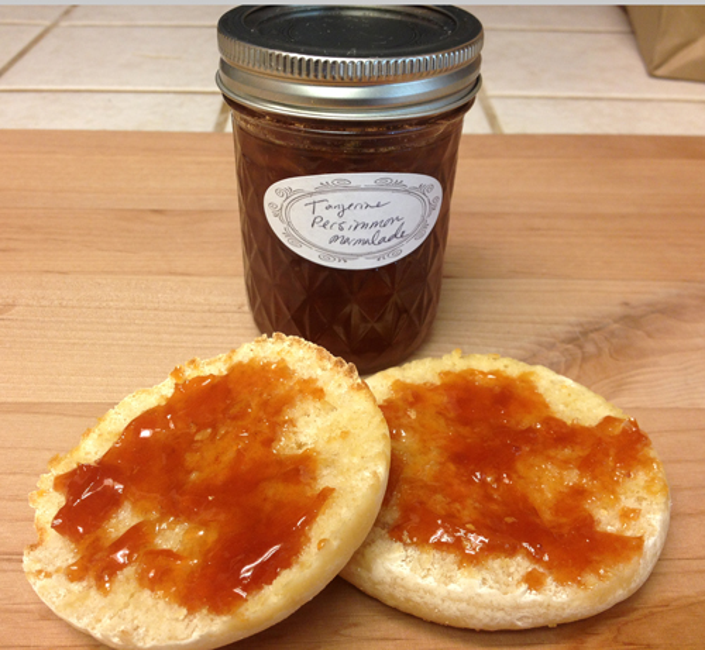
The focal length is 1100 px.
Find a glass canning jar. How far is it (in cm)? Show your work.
Pixel: (347, 167)
Edges: (347, 9), (347, 358)
Span in the image = 358 − 9 = 349 px
True span ≈ 10.2 cm
Distance = focal length × true span ÷ span in the image = 1100 × 10.2 ÷ 349 = 32.1 cm
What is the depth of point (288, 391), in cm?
30.8
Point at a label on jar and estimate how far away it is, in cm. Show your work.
Pixel: (354, 216)
Edges: (267, 219), (437, 213)
Span in the image = √((437 − 267)² + (219 − 213)²) = 170 px
True span ≈ 5.0 cm
Distance = focal length × true span ÷ span in the image = 1100 × 5.0 ÷ 170 = 32.4 cm
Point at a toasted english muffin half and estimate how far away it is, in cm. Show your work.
Pixel: (508, 498)
Edges: (392, 470), (666, 532)
Span in the image = √((666 − 392)² + (532 − 470)²) = 281 px
True span ≈ 7.5 cm
Distance = focal length × true span ÷ span in the image = 1100 × 7.5 ÷ 281 = 29.4 cm
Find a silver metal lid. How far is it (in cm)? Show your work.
Pixel: (348, 61)
Edges: (222, 58), (478, 61)
Span in the image = √((478 − 222)² + (61 − 58)²) = 256 px
True span ≈ 7.1 cm
Distance = focal length × true span ÷ span in the image = 1100 × 7.1 ÷ 256 = 30.5 cm
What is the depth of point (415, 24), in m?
0.332
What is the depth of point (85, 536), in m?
0.283
